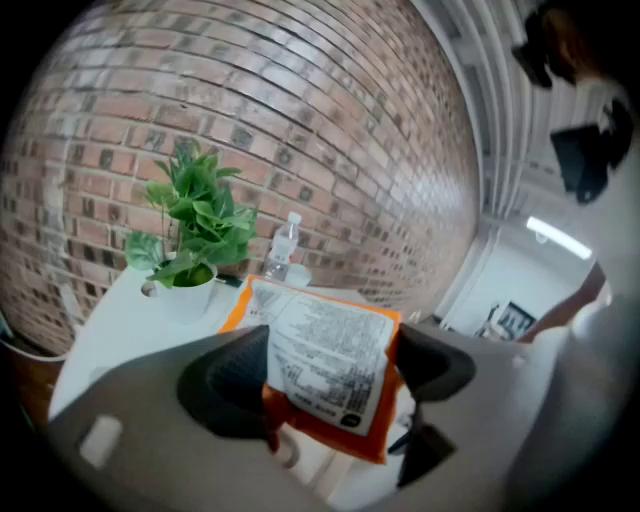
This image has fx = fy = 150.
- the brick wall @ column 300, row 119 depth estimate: 29.1 cm
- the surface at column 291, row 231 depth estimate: 36.0 cm
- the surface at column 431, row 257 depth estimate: 111.3 cm
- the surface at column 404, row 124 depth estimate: 42.8 cm
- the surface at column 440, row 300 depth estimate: 217.7 cm
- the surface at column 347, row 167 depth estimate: 41.4 cm
